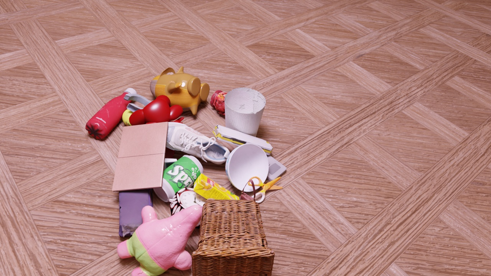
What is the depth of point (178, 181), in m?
0.98
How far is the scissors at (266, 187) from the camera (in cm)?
106.3
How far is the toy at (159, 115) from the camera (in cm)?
114.6
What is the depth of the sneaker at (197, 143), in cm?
107.7
